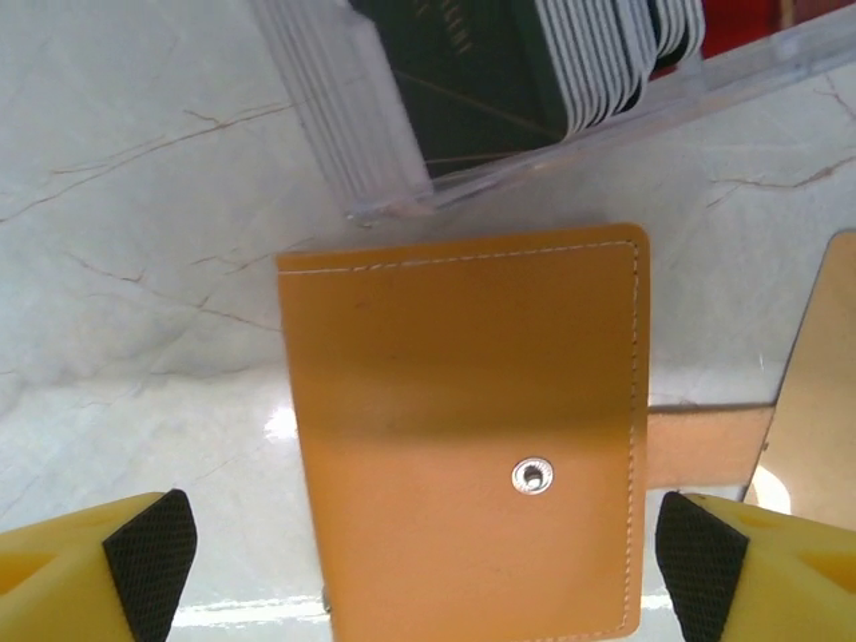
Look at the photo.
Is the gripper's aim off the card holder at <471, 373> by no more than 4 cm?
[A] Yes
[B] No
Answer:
[A]
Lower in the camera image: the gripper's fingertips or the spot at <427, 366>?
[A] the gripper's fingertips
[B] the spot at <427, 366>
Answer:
[A]
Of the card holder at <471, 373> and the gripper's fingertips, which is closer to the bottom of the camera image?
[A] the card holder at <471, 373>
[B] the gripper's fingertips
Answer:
[B]
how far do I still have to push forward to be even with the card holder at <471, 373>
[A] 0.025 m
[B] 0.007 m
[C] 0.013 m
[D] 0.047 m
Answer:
[A]
